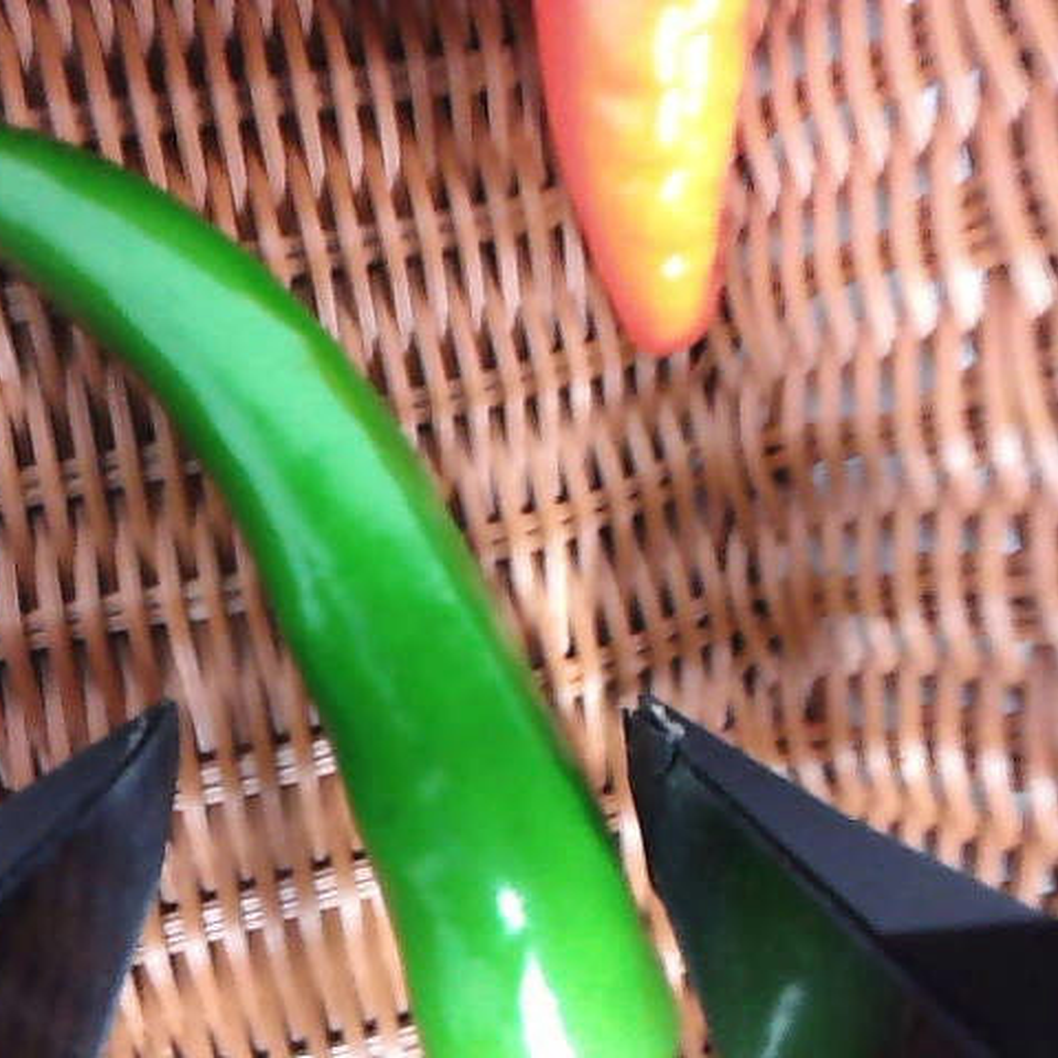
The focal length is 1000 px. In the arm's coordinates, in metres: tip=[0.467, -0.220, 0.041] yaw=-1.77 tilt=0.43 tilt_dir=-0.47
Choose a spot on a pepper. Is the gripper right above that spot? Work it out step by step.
Pepper: pixel (349, 574)
Where the gripper would land: (405, 732)
Offset right in the image ≈ -0.009 m
Offset up in the image ≈ 0.021 m
Image right, in the arm's axes = (cos(yaw), sin(yaw)) = (cos(-1.77), sin(-1.77)) = (-0.198, -0.980)
Image up, in the arm's axes = (-sin(yaw), cos(yaw)) = (0.980, -0.198)
Move = offset right * image right + offset up * image up = -0.009 * (-0.198, -0.980) + 0.021 * (0.980, -0.198) = (0.022, 0.005) m
New position = tip + move = (0.467, -0.220) + (0.022, 0.005) = (0.489, -0.215) m
Length of the move = sqrt(0.022^2 + 0.005^2) = 0.023 m
Lined up (within 0.02 m)? 0.023 >= 0.02, so no
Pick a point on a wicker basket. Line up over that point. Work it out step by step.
Wicker basket: pixel (920, 554)
Where the gripper would land: (405, 732)
Offset right in the image ≈ 0.066 m
Offset up in the image ≈ 0.023 m
Image right, in the arm's axes = (cos(yaw), sin(yaw)) = (cos(-1.77), sin(-1.77)) = (-0.198, -0.980)
Image up, in the arm's axes = (-sin(yaw), cos(yaw)) = (0.980, -0.198)
Move = offset right * image right + offset up * image up = 0.066 * (-0.198, -0.980) + 0.023 * (0.980, -0.198) = (0.009, -0.069) m
New position = tip + move = (0.467, -0.220) + (0.009, -0.069) = (0.476, -0.289) m
Length of the move = sqrt(0.009^2 + (-0.069)^2) = 0.070 m
Lined up already (within 0.02 m)? 0.070 >= 0.02, so no
